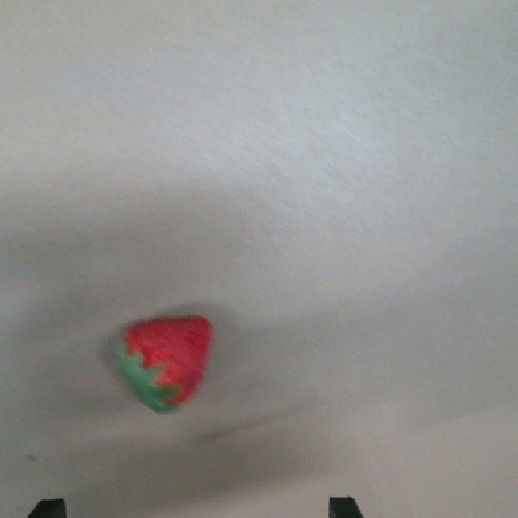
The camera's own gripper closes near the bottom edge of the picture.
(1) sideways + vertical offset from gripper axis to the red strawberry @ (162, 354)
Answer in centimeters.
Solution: Shift 1.4 cm to the left and 4.5 cm up.
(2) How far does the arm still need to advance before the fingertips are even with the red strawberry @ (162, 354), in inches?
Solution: Looks like 1.1 in.
